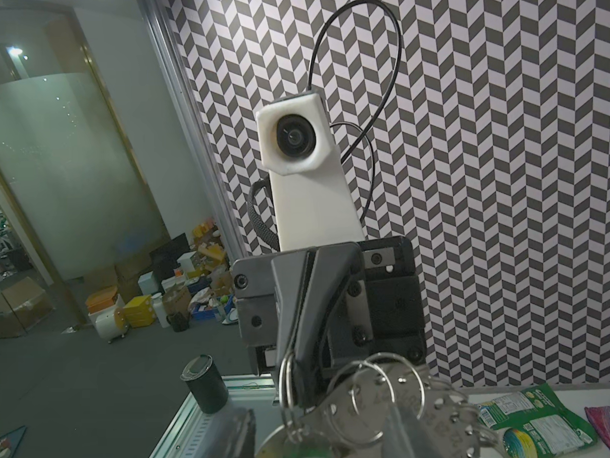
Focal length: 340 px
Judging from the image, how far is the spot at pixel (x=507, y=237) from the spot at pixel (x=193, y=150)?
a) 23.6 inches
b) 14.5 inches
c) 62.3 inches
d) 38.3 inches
a) 23.6 inches
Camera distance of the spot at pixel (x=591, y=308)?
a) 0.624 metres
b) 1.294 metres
a) 0.624 metres
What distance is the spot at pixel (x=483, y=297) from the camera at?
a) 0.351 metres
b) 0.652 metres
b) 0.652 metres
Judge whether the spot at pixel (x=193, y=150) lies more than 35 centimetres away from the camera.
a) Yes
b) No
a) Yes
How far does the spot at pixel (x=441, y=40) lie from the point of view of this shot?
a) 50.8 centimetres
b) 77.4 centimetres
a) 50.8 centimetres
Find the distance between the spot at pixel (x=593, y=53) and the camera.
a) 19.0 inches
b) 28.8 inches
a) 19.0 inches
